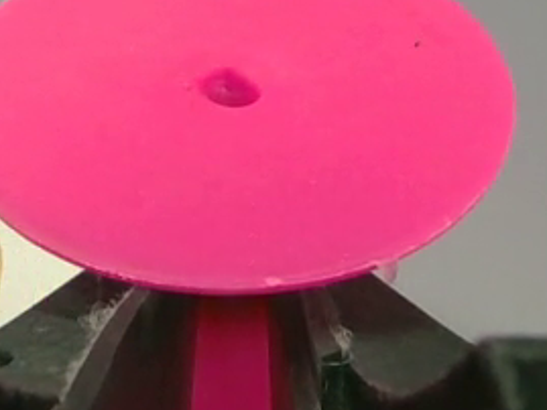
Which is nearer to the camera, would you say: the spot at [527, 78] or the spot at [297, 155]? the spot at [297, 155]
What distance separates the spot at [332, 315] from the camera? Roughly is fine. about 96 millimetres
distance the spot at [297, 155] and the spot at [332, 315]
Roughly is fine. about 20 millimetres
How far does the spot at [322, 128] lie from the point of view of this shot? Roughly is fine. about 102 millimetres
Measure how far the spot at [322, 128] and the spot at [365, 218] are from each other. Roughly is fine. about 15 millimetres
